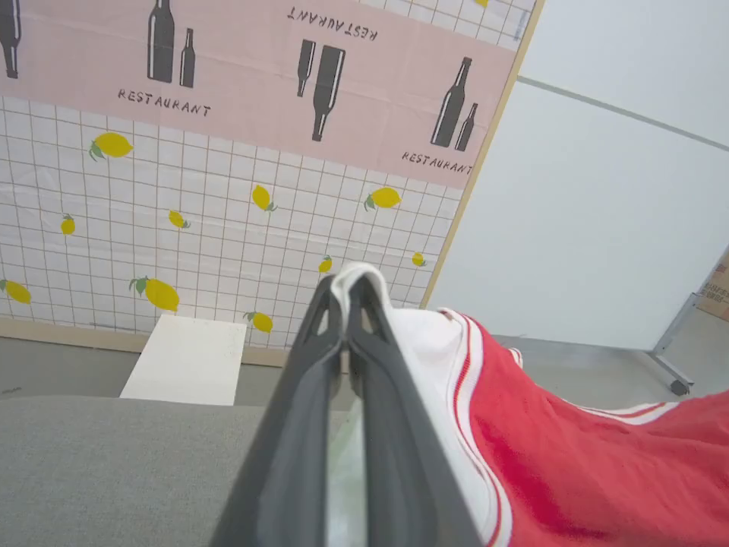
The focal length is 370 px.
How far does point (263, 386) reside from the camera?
39.72 inches

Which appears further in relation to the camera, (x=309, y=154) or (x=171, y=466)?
(x=309, y=154)

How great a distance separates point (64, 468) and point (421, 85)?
0.850 metres

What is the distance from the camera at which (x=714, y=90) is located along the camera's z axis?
1115mm

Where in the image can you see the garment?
(604, 471)

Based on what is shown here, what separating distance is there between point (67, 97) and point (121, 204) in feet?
0.748

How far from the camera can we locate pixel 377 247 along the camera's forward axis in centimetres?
93.8

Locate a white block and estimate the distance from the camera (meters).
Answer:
(187,361), 0.815 meters

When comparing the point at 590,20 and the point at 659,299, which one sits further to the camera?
the point at 659,299

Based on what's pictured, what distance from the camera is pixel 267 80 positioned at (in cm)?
69.8

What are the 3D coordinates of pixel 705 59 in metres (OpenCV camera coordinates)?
(0.974, -0.608, 1.059)

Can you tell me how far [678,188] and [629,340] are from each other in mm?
657

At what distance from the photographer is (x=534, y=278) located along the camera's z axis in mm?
1334

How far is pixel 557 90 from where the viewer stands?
101.9cm

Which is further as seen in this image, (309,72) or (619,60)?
(619,60)

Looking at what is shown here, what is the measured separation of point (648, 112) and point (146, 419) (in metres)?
1.442

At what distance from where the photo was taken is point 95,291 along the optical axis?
0.847 meters

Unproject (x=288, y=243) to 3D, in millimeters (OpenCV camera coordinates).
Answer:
(-184, -76, 886)

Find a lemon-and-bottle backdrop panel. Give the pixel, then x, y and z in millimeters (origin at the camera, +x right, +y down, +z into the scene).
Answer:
(149, 189), at (-468, -184, 753)

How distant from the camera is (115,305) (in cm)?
87.7
